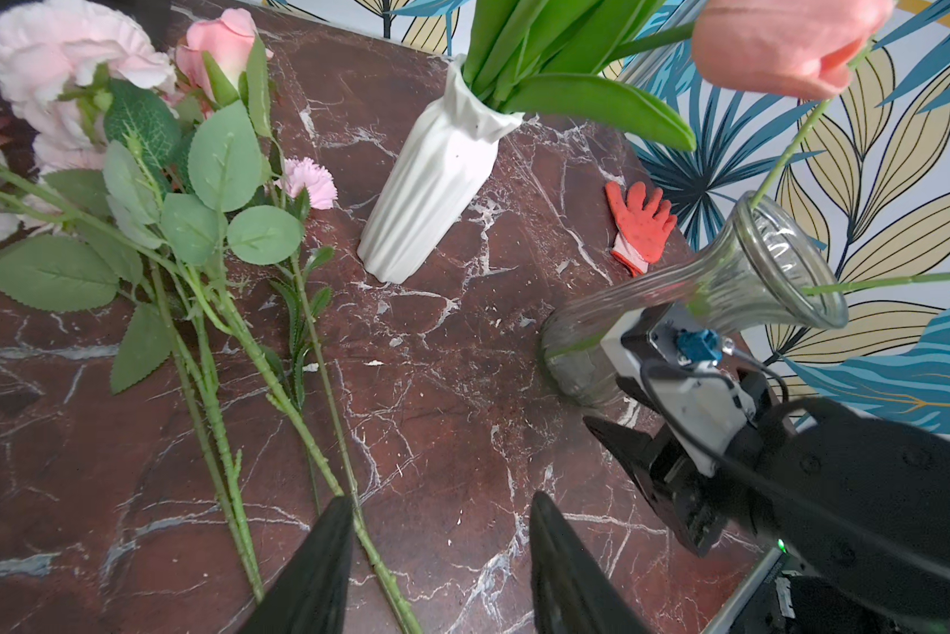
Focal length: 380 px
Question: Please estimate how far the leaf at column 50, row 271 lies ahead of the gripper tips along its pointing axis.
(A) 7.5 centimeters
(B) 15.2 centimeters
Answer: B

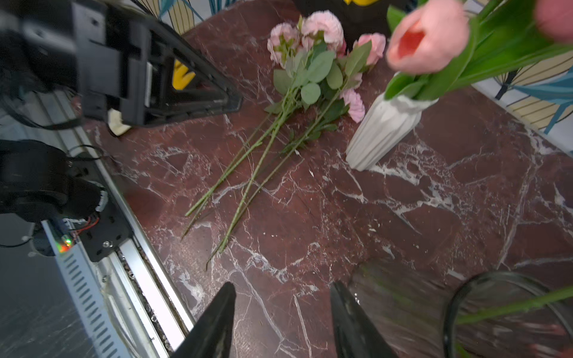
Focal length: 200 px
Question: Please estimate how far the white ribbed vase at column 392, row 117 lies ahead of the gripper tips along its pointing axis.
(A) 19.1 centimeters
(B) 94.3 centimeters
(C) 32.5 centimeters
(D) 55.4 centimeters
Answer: A

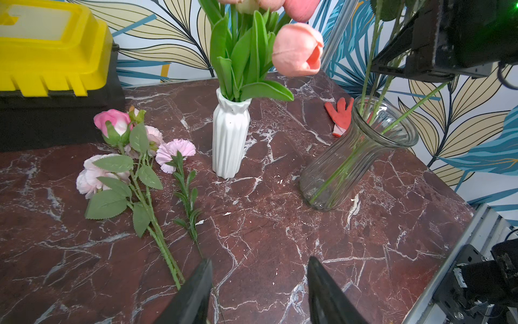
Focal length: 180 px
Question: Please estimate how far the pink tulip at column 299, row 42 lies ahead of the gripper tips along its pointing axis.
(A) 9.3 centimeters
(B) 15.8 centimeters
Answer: A

